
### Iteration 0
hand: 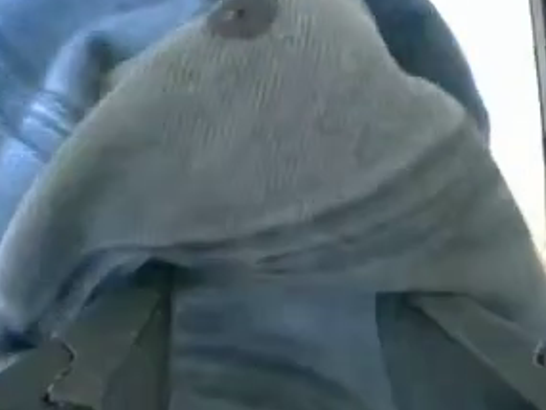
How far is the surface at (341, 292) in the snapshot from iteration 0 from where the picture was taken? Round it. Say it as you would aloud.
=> ten centimetres

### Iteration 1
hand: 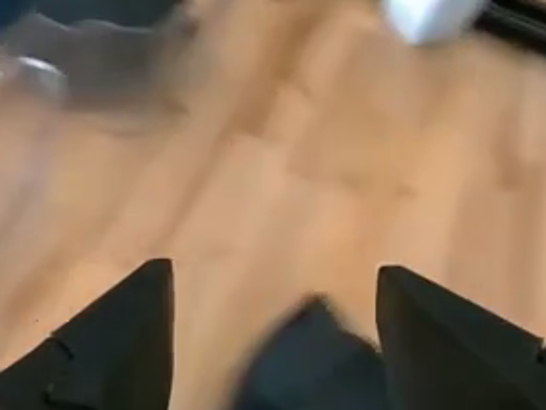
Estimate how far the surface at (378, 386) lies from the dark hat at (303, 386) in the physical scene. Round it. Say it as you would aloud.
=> four centimetres

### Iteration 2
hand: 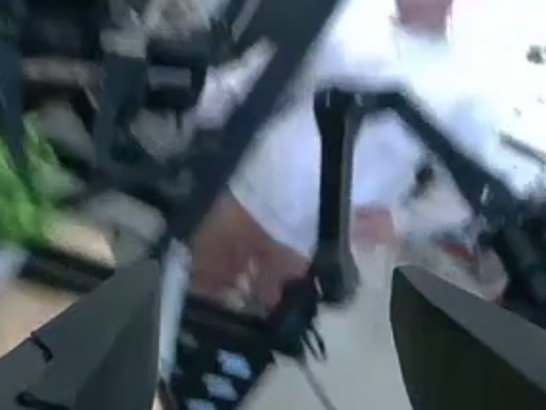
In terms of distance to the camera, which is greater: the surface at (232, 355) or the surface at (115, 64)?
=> the surface at (232, 355)
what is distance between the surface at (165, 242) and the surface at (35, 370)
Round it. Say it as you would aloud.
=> sixty-four centimetres
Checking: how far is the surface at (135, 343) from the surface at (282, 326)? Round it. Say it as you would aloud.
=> seventy-six centimetres
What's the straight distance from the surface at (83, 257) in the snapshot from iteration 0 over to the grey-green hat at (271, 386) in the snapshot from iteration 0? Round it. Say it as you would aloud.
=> four centimetres
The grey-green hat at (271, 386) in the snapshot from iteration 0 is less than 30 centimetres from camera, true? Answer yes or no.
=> yes

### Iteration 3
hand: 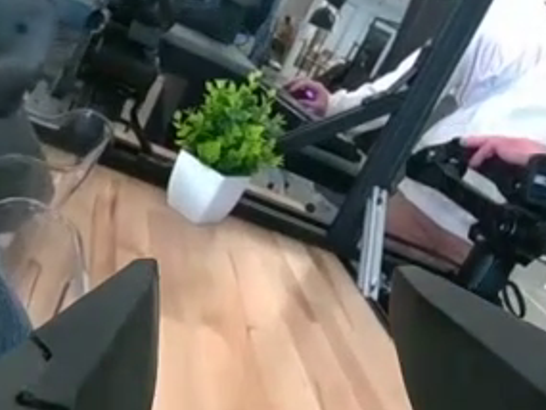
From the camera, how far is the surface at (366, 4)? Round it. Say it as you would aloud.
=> three hundred sixty-six centimetres
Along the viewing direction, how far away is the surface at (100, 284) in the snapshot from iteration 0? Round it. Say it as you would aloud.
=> ten centimetres
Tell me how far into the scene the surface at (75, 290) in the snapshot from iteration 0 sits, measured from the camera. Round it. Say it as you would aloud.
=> nine centimetres
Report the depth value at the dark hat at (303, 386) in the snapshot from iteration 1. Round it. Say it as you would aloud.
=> thirty-four centimetres
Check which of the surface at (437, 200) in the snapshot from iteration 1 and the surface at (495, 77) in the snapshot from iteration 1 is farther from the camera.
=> the surface at (495, 77) in the snapshot from iteration 1
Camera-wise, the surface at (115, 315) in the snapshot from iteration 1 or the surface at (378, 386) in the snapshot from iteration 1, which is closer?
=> the surface at (115, 315) in the snapshot from iteration 1
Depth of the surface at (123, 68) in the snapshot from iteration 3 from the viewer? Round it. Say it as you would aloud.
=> seventy centimetres
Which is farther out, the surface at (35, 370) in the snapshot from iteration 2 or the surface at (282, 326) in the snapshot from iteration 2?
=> the surface at (282, 326) in the snapshot from iteration 2
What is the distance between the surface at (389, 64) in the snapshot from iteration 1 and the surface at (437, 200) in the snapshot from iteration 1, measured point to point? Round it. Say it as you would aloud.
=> sixteen centimetres
